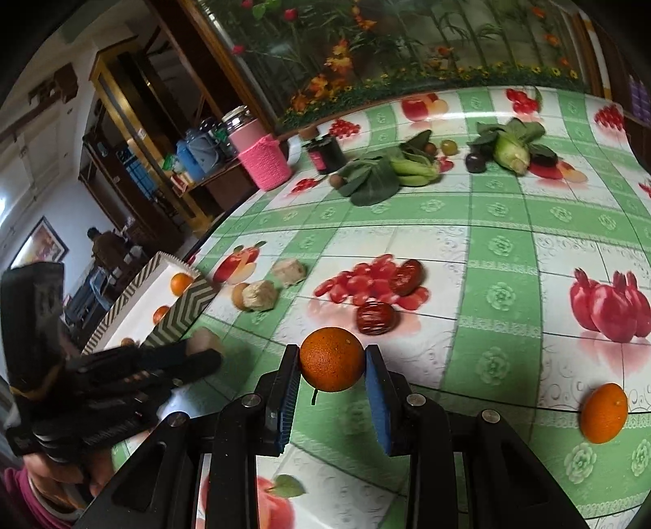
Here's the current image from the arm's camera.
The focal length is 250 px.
how far away is pixel (x=401, y=348) from the camera in this shot
Don't use digits.
fifteen centimetres
How far is pixel (x=418, y=136) from where the picture was taken? Don't use digits.
twenty-eight centimetres
checking depth order, pixel (x=147, y=276) or pixel (x=387, y=458) nearer the camera?
pixel (x=387, y=458)
Along the viewing direction, how far away is pixel (x=131, y=241)? Don't use digits.
two hundred ninety-one centimetres
